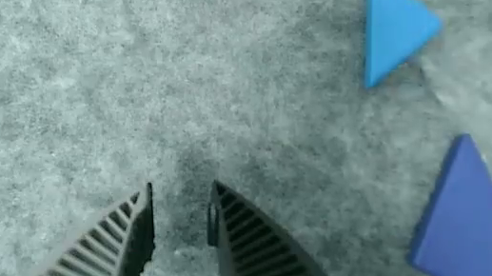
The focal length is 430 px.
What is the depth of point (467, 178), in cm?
13.8
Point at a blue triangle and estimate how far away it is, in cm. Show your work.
Pixel: (401, 24)
Edge pixels: (367, 25), (441, 27)
Apparent size = sqrt((441 - 367)^2 + (27 - 25)^2) = 74 px
Actual size ≈ 2.5 cm
Distance from the camera = focal length * actual size / apparent size = 430 * 2.5 / 74 = 14.5 cm
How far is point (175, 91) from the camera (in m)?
0.160
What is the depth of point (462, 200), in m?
0.137
